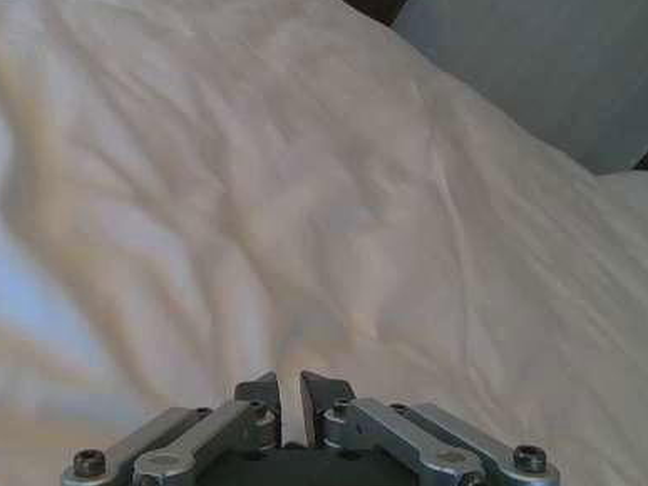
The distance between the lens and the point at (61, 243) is 0.26 metres.
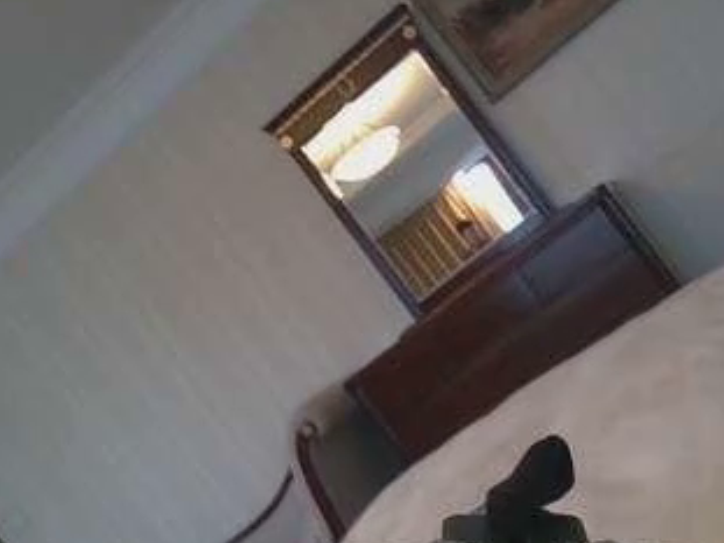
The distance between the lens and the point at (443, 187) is 3.54 metres.
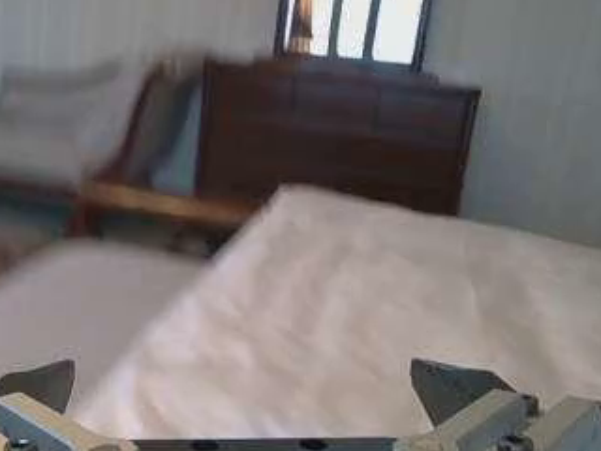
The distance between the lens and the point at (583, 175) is 3.58 metres.
